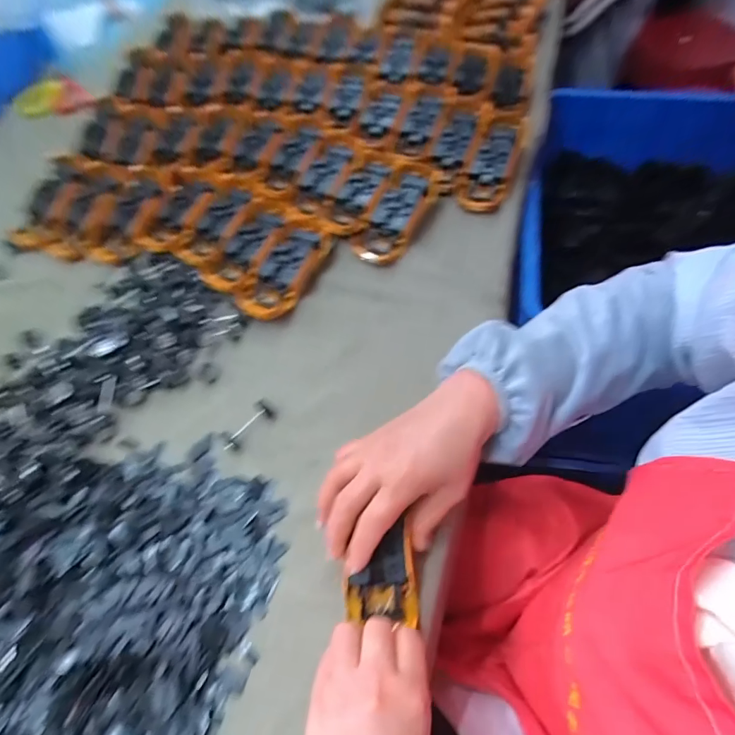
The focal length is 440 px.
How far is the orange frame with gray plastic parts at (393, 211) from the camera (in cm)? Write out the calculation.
Endpoints: (426, 173), (366, 262)
True size ~ 12.8 cm
Size in the image = sqrt((426 - 366)**2 + (262 - 173)**2) = 107 px
Depth = focal length * true size / size in the image = 440 * 12.8 / 107 = 52.6 cm
